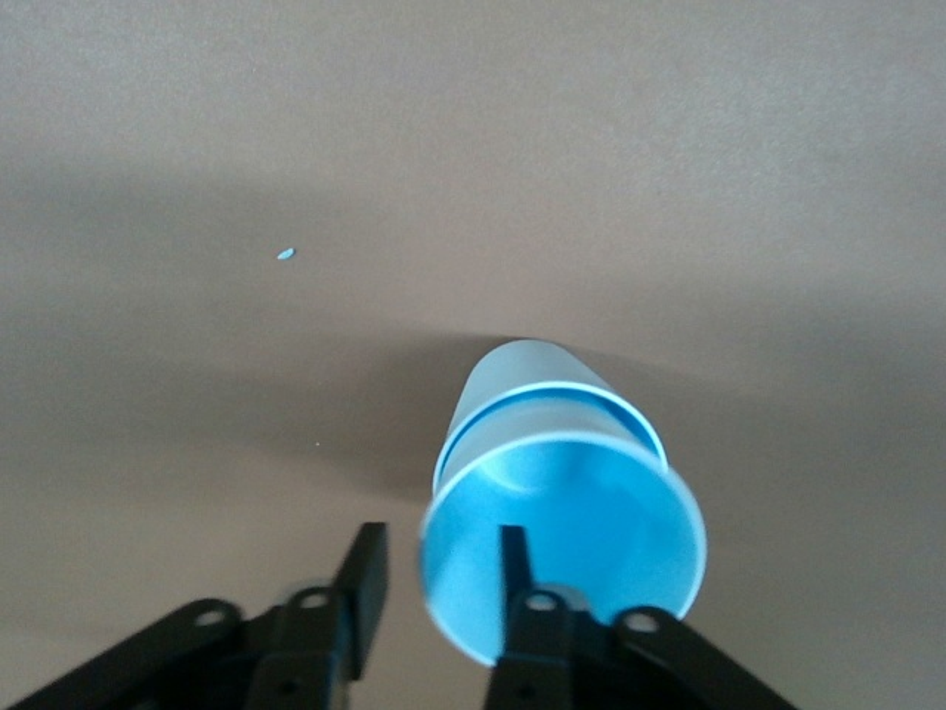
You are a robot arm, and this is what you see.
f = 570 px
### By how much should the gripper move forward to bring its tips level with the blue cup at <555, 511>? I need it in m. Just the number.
0.066

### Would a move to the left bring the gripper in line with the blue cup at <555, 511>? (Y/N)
N.

